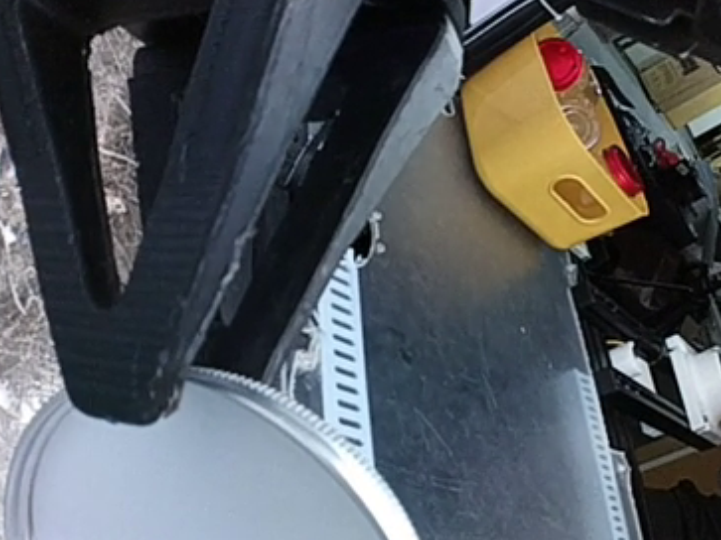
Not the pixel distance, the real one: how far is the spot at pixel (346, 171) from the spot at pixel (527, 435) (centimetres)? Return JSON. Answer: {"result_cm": 46.7}
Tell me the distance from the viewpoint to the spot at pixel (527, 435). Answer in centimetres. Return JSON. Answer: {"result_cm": 53.9}
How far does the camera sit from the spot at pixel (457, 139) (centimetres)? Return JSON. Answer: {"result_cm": 71.2}
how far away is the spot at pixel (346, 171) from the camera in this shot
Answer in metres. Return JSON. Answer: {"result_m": 0.121}
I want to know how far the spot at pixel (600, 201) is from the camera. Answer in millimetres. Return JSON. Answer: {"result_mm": 688}
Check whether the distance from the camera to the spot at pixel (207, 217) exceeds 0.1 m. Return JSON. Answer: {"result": false}
